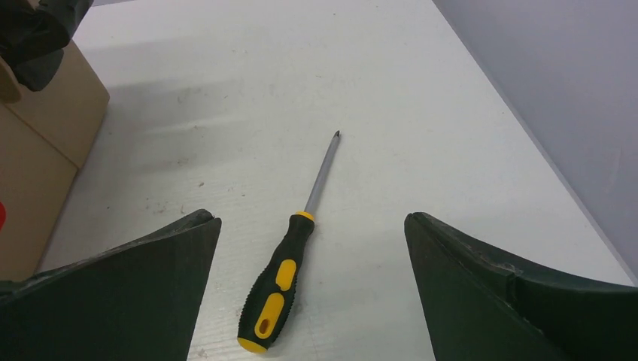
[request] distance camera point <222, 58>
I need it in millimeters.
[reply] Roughly 382 millimeters
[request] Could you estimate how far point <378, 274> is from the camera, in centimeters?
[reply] Roughly 23.5 centimeters
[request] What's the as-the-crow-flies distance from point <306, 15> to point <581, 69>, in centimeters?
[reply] Roughly 31.1 centimeters
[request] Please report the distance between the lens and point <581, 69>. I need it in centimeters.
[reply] Roughly 27.2 centimeters
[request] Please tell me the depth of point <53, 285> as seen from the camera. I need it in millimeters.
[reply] Roughly 60 millimeters
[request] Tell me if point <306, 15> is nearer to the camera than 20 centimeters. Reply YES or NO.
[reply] NO
